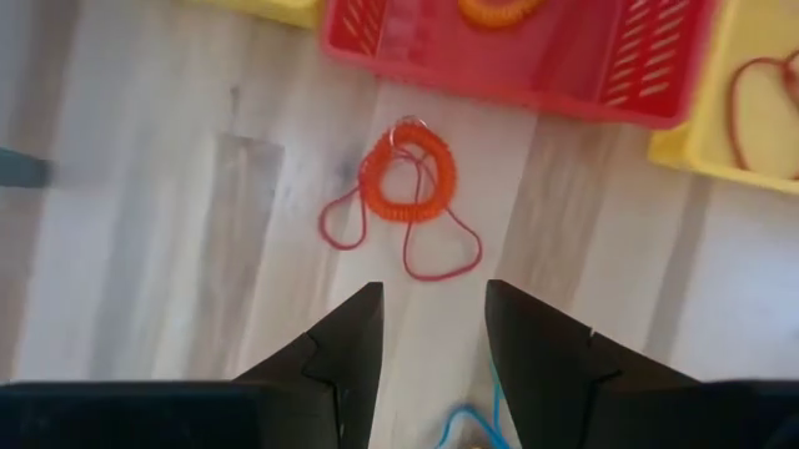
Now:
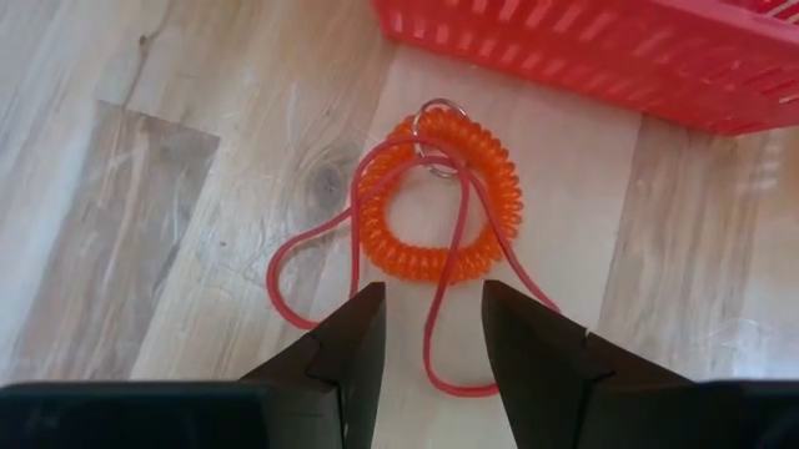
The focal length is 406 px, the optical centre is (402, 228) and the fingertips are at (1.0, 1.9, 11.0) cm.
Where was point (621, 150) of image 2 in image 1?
[523, 134]
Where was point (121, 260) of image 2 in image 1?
[243, 220]
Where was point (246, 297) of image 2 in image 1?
[309, 235]
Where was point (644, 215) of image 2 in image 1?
[537, 175]
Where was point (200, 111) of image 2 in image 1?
[271, 131]
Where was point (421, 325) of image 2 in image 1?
[401, 245]
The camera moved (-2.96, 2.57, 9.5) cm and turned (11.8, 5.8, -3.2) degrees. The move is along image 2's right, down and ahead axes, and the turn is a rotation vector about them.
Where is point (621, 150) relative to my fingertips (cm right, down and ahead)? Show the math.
Same point in image 1: (523, 134)
Lens distortion: small
Corrected for the turn = (523, 134) rotated by (-11.8, -5.8, 3.2) degrees = (480, 226)
Parallax in x = 480 - 621 = -141 px
Pixels from centre = 480 - 402 = 78 px
Depth = (focal length · move right - pixels from centre · move ahead) / parallax = (406 · (-2.96) - 78 · 9.5) / (-141) = (-1201.76 - 741) / (-141) = -1942.76 / (-141) = 13.8 cm
Right of the camera = (x - centre x) · depth / focal length = (621 - 402) · 13.8 / 406 = 7.4 cm
Down from the camera = (y - centre y) · depth / focal length = (150 - 228) · 13.8 / 406 = -2.7 cm
From the fingertips = (right, down, depth) - fingertips = (7.4, -2.7, 13.8) - (1.0, 1.9, 11.0) = (6.4, -4.6, 2.8) cm
Would the fingertips close on that exact spot? no
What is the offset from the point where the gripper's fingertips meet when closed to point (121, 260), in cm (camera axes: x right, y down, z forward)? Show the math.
Same point in image 1: (243, 220)
Lens distortion: small
Corrected for the turn = (243, 220) rotated by (-11.8, -5.8, 3.2) degrees = (189, 295)
Parallax in x = 189 - 121 = 68 px
Pixels from centre = 189 - 402 = -213 px
Depth = (focal length · move right - pixels from centre · move ahead) / parallax = (406 · (-2.96) - (-213) · 9.5) / 68 = (-1201.76 - (-2023.5)) / 68 = 821.74 / 68 = 12.1 cm
Right of the camera = (x - centre x) · depth / focal length = (121 - 402) · 12.1 / 406 = -8.4 cm
Down from the camera = (y - centre y) · depth / focal length = (260 - 228) · 12.1 / 406 = 1.0 cm
From the fingertips = (right, down, depth) - fingertips = (-8.4, 1.0, 12.1) - (1.0, 1.9, 11.0) = (-9.4, -0.9, 1.1) cm
Would the fingertips close on that exact spot? no
